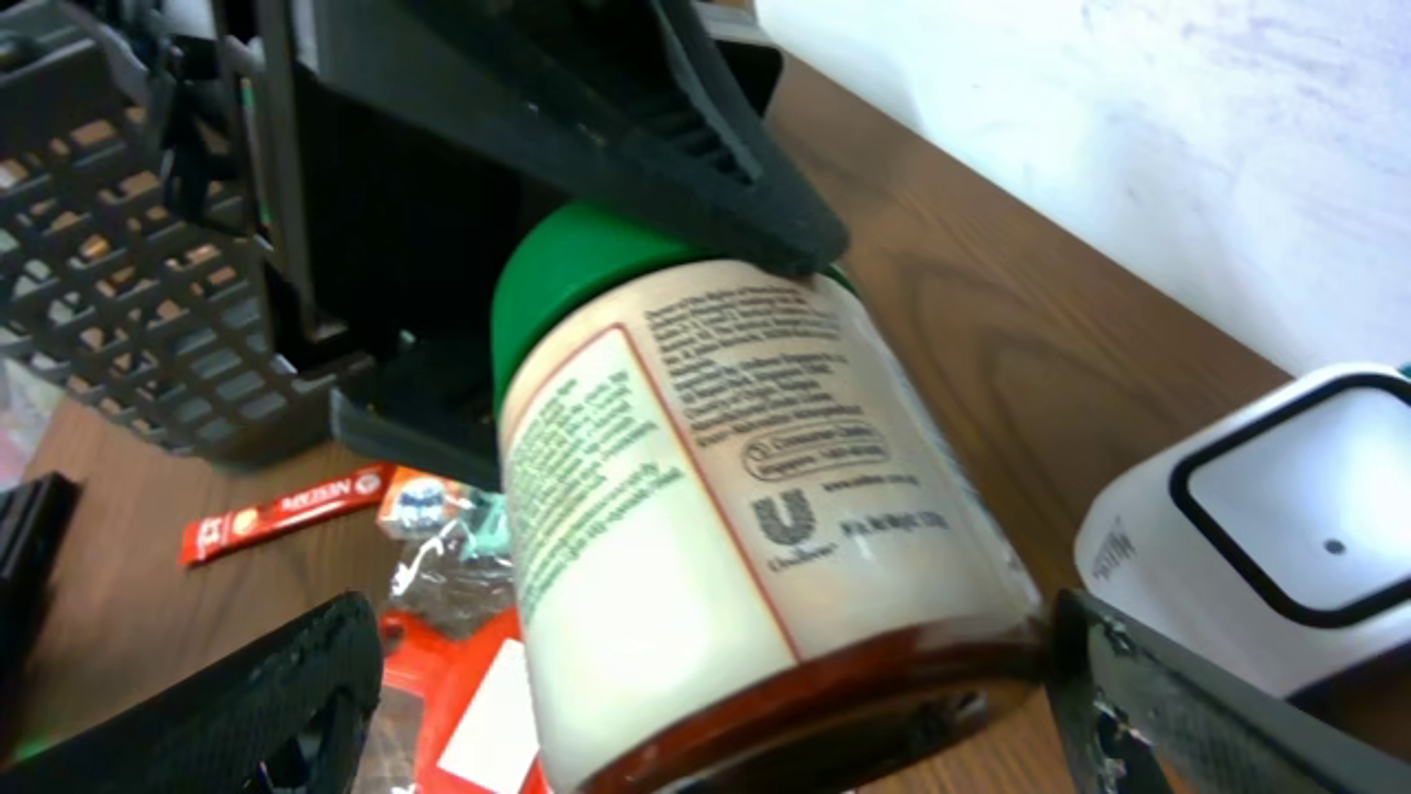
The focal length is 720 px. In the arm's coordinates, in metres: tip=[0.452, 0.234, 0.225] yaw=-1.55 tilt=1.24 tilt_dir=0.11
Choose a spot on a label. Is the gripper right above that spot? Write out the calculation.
Label: pixel (752, 528)
Going straight down, the gripper lands at: (697, 656)
Offset right in the picture ≈ 0.012 m
Offset up in the picture ≈ 0.002 m
Picture right, in the arm's axes = (cos(yaw), sin(yaw)) = (cos(-1.55), sin(-1.55)) = (0.021, -1.000)
Picture up, in the arm's axes = (-sin(yaw), cos(yaw)) = (1.000, 0.021)
Move = offset right × picture right + offset up × picture up = 0.012 × (0.021, -1.000) + 0.002 × (1.000, 0.021) = (0.002, -0.012) m
New position = tip + move = (0.452, 0.234) + (0.002, -0.012) = (0.454, 0.222) m
Length of the move = √(0.002² + (-0.012)²) = 0.012 m
Lined up (within 0.02 m)? 0.012 < 0.02, so yes
